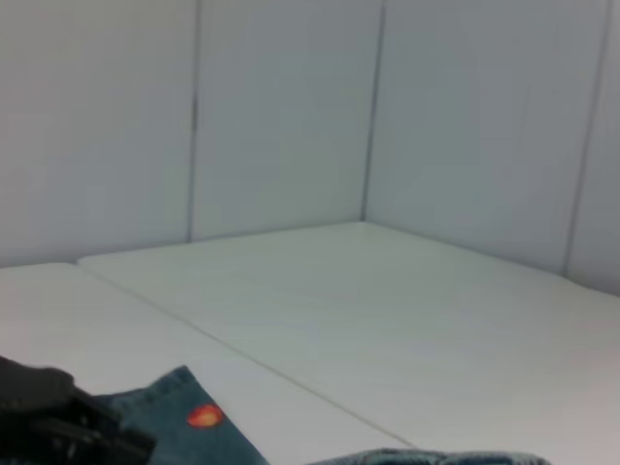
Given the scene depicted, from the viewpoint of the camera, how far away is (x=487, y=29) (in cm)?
109.9

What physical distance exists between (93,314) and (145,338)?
8.4 centimetres

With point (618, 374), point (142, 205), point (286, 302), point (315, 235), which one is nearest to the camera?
point (618, 374)

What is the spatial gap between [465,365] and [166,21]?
581 millimetres

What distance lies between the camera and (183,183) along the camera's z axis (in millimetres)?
1047

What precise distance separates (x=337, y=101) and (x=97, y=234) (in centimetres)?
45.3

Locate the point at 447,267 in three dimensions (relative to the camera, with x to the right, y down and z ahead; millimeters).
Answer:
(199, 50, 1073)

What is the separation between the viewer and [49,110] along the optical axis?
2.923 ft

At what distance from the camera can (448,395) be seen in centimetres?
66.3

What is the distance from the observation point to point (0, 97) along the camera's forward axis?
0.850 meters

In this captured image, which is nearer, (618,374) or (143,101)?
(618,374)

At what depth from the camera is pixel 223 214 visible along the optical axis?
110.9 centimetres

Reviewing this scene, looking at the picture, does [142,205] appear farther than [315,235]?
No

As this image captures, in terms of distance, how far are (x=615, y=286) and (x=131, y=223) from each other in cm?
66.6

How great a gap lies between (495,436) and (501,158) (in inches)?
23.59

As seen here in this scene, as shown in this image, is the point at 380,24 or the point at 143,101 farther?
the point at 380,24

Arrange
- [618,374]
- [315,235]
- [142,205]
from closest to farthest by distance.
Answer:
1. [618,374]
2. [142,205]
3. [315,235]

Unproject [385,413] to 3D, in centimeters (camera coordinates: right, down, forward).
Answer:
(6.3, 15.0, 61.4)

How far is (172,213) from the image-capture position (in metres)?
1.048

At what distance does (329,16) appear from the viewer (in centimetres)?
114.4

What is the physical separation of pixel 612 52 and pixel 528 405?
0.542 metres

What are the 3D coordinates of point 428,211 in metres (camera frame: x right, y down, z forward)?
(0.195, -0.035, 1.218)

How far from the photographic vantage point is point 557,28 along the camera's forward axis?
3.367 feet
